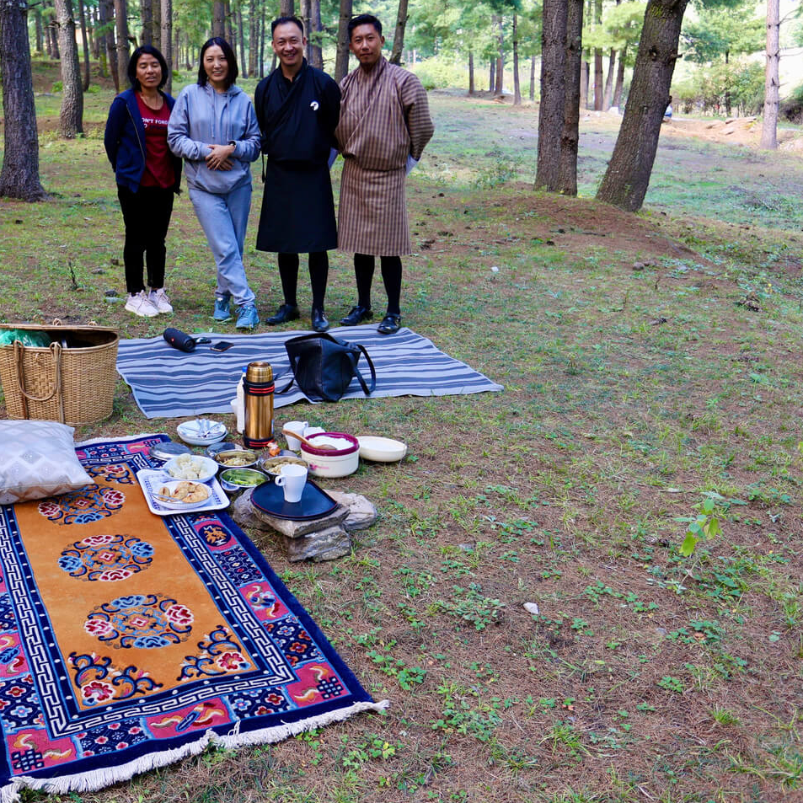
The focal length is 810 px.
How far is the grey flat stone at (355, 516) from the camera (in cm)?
329.1
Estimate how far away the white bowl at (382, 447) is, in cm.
382.2
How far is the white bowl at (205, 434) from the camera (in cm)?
404.7
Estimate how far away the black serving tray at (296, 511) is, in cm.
318.8
